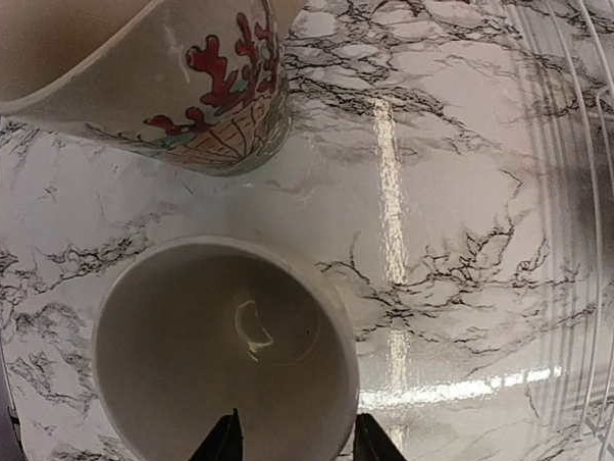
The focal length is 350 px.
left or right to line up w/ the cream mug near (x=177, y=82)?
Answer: Left.
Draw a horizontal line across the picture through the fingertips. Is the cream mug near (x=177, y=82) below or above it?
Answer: Above.
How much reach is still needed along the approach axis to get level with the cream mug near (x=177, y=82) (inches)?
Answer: Approx. 0.8 in.
